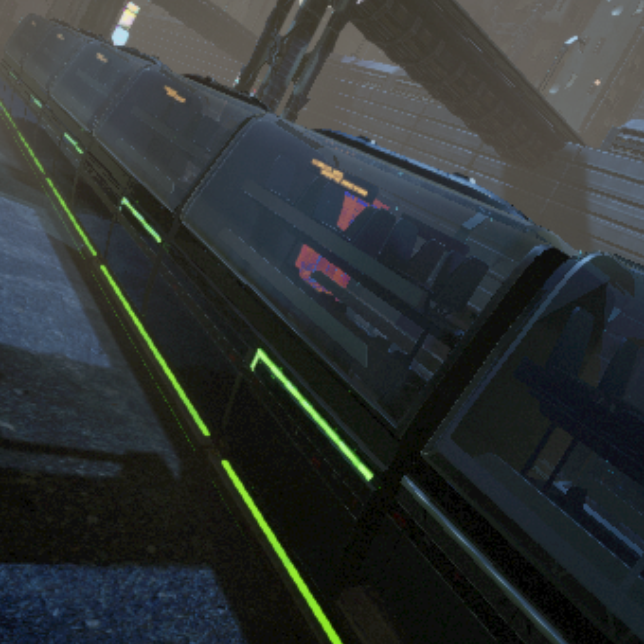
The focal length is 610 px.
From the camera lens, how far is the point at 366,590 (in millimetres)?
8257

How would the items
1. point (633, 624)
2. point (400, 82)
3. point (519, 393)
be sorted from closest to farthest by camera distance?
point (633, 624) < point (519, 393) < point (400, 82)

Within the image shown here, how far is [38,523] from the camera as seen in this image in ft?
25.8

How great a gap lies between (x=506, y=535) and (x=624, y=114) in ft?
147

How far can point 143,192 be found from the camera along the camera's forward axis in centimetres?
1499

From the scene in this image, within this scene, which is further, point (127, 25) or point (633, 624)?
point (127, 25)

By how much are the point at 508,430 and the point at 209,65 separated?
6437cm

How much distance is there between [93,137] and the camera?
63.3 ft

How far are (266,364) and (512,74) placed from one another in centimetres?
2042

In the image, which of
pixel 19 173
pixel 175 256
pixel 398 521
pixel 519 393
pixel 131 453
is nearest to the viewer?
pixel 398 521

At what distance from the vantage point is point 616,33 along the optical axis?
4211cm

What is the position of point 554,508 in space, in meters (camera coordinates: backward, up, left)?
(-5.19, -1.69, -2.11)

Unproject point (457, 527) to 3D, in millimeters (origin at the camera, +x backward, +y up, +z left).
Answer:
(-5652, -1986, -1322)

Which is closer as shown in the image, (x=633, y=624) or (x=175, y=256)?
(x=633, y=624)

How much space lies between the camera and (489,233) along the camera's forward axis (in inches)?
1165

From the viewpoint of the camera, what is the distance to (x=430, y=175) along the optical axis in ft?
29.8

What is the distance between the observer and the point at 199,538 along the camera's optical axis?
8990 millimetres

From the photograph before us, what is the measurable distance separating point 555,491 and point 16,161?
27.3 meters

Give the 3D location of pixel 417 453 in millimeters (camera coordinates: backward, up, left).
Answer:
(-6778, -1507, -1117)

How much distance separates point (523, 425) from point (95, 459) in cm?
640

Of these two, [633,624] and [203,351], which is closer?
[633,624]

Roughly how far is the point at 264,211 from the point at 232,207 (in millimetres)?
922

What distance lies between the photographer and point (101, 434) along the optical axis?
10.5 metres
